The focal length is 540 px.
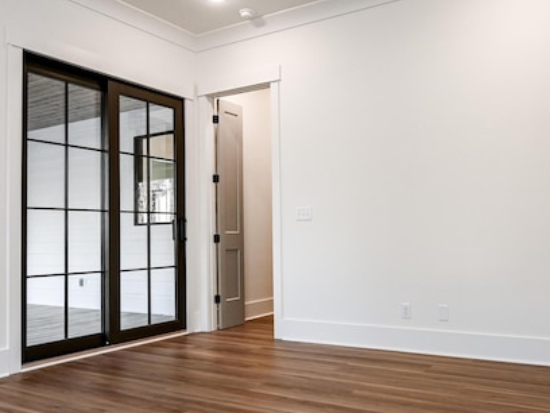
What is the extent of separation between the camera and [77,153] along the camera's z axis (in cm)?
440

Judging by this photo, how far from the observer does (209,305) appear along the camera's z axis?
17.4 ft

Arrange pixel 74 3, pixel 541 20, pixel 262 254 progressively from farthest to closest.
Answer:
pixel 262 254
pixel 74 3
pixel 541 20

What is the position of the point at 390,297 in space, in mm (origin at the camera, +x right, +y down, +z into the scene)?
(913, 720, 4208)

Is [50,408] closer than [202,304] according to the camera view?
Yes

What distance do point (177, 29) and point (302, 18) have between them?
126 cm

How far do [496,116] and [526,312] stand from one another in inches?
54.9

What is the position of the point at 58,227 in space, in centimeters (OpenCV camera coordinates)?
(-165, 16, 424)

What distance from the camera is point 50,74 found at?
4242 mm

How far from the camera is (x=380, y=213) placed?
4.28 metres

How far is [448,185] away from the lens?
3969 millimetres

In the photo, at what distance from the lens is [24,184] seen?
3.96 m

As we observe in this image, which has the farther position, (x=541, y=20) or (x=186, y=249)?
(x=186, y=249)

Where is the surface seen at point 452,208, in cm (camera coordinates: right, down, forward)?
(132, 2, 394)

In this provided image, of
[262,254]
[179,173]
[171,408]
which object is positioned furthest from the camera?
[262,254]

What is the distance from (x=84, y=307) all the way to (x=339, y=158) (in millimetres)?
2390

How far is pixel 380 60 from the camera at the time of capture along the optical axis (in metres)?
4.35

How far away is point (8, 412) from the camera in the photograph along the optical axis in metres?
2.93

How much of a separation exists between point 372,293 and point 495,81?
1.86 meters

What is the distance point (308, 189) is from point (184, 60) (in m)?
1.85

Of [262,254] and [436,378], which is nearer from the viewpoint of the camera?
[436,378]

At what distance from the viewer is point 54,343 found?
13.6ft

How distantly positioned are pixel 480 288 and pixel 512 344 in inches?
17.3
